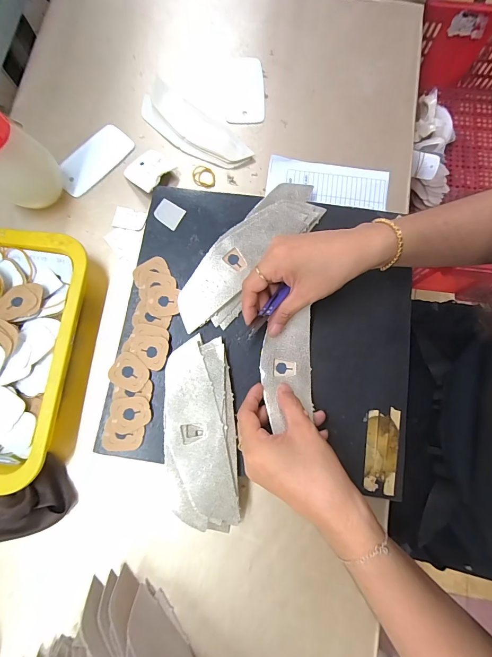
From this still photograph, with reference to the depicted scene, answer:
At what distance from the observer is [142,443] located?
12.53 inches

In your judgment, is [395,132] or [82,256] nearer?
[82,256]

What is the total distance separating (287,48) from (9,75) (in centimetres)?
65.4

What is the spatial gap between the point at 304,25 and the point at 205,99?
189mm

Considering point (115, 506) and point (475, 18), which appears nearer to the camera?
point (115, 506)

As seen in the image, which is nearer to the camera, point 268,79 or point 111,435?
point 111,435

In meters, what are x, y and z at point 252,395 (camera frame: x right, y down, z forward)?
(0.006, 0.063, 0.307)

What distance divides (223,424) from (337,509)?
12.2 centimetres

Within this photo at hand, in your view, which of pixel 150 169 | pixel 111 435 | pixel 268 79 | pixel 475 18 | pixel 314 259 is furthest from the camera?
pixel 475 18

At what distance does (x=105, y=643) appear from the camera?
0.855 feet

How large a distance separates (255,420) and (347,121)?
0.411 meters

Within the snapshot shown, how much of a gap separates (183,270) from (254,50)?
1.096 ft

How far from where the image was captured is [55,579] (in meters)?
0.316

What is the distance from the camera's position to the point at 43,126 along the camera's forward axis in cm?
41.5

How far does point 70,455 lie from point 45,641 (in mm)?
165

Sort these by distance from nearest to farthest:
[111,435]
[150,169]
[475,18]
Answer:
[111,435], [150,169], [475,18]

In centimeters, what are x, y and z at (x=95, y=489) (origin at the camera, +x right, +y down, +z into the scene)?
(-15.5, 16.5, 33.3)

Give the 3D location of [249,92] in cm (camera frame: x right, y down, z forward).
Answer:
(0.5, -31.2, 42.6)

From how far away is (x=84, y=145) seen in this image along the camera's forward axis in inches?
15.96

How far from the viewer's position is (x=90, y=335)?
0.372 m

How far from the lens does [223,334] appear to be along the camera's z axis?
343 millimetres

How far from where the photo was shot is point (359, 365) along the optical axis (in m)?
0.342

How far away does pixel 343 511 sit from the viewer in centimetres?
23.7
